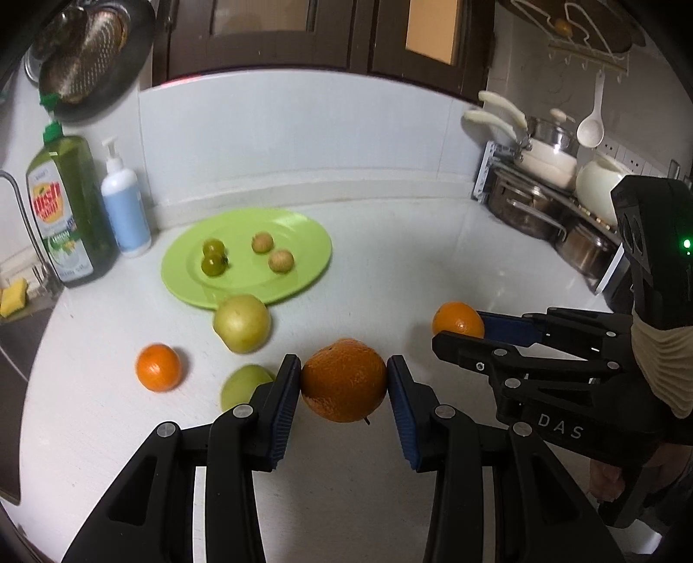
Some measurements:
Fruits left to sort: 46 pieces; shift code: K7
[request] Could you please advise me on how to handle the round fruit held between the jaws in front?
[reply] Hold it gently but securely from both sides so it is neither crushed nor dropped.
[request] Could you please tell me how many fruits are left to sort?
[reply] There are 46 pieces of fruit left to sort.
[request] closer to camera: the large yellow-green fruit at <241, 323> or the white pump bottle at <126, 212>?
[reply] The large yellow-green fruit
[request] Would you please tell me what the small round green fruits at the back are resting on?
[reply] A green plate.
[request] Going by depth from the camera, is the white counter at <390, 269> the nearer one relative to the point at <131, 374>?
[reply] No
[request] I need to know: is the point at <343, 380> nearer the camera than the green plate at <303, 234> is?
[reply] Yes
[request] Distance of the small mandarin at <158, 367> from the lens (inches)?
[reply] 6.4 inches
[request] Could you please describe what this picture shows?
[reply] Grippers are handling orange fruits over a white kitchen counter, with other fruit, a green plate, bottles and cookware around.
